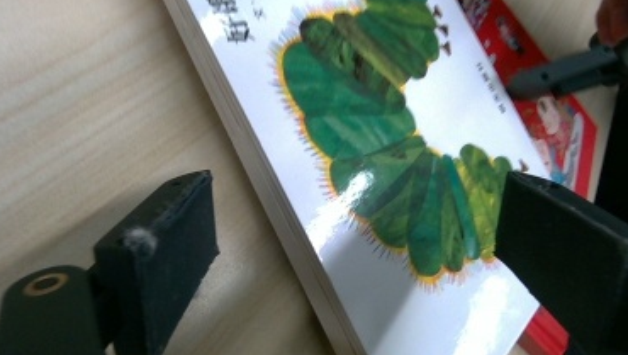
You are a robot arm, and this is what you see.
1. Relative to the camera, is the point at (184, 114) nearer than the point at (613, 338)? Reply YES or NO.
NO
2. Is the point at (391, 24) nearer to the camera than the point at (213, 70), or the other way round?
point at (213, 70)
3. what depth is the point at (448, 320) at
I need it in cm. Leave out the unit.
11.6
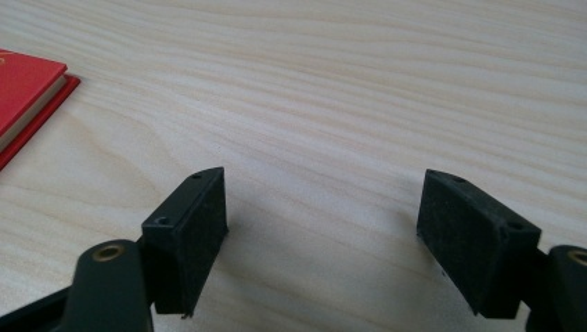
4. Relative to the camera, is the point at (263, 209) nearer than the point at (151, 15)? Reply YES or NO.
YES
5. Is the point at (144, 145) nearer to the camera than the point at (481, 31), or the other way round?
point at (144, 145)
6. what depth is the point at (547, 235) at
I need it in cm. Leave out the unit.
10.4
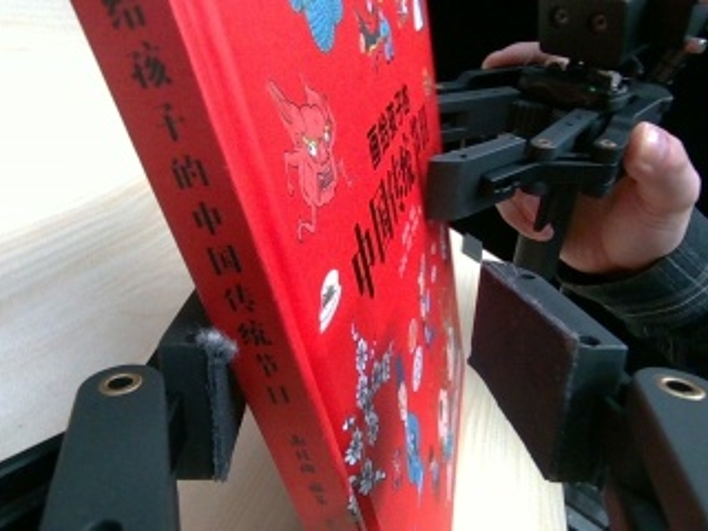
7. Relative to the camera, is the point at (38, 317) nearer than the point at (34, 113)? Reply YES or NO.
YES
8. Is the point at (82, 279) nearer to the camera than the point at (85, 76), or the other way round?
point at (82, 279)
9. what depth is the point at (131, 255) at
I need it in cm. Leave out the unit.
25.4
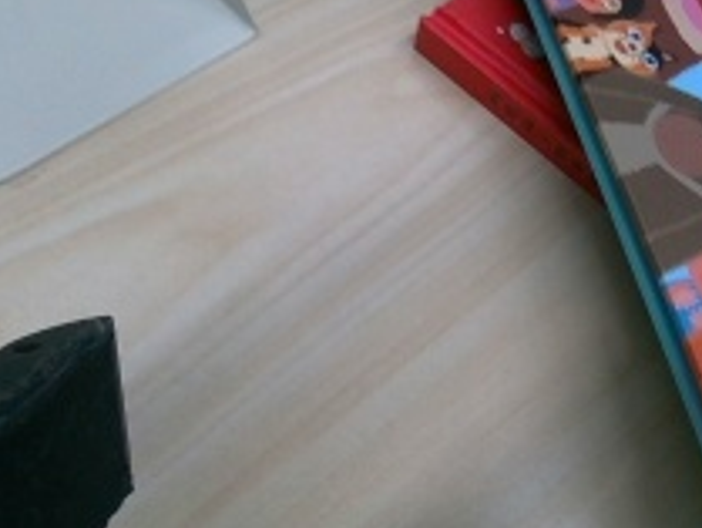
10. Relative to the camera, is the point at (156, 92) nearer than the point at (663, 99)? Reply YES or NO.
NO
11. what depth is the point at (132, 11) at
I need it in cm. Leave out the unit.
20.7
